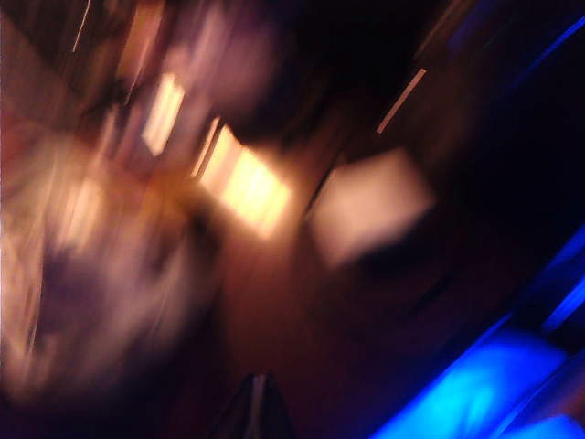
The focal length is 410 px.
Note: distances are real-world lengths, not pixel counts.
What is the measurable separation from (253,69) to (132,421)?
0.411 m

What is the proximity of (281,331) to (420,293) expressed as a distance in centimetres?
12.3

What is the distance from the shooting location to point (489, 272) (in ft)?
1.153

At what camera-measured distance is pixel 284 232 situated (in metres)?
0.410

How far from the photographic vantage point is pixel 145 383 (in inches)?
13.80

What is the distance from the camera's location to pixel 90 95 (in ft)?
1.888

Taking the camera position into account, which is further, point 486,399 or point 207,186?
point 207,186

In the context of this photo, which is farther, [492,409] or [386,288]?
[386,288]

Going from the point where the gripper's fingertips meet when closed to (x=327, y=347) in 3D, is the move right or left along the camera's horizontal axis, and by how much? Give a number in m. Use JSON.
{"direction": "right", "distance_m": 0.033}

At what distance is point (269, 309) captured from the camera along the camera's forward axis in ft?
1.207

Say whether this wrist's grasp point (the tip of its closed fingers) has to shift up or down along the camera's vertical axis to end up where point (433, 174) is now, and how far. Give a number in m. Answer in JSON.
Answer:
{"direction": "up", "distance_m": 0.080}

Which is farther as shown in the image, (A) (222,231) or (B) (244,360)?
(A) (222,231)

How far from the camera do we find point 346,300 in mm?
359

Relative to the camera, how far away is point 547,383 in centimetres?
30.9

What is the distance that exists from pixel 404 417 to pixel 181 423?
0.172 meters

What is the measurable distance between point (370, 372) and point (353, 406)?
0.093 ft

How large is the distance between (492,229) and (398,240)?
0.273 feet

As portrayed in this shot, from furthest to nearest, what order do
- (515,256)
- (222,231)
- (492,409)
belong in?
(222,231)
(515,256)
(492,409)

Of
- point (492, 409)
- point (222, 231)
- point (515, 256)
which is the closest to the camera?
point (492, 409)

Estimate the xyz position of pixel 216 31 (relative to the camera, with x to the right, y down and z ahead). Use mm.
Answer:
(-105, -240, 538)

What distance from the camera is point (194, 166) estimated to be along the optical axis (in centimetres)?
48.2

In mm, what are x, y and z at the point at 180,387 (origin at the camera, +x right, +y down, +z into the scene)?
(-97, 139, 344)

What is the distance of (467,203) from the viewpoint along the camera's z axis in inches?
15.23

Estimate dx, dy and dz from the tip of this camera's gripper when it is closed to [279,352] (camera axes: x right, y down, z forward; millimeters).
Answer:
(-6, 74, 250)

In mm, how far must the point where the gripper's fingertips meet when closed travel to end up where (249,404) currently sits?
13

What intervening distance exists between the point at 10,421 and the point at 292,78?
0.460 metres

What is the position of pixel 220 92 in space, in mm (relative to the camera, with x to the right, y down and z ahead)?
(-99, -161, 537)
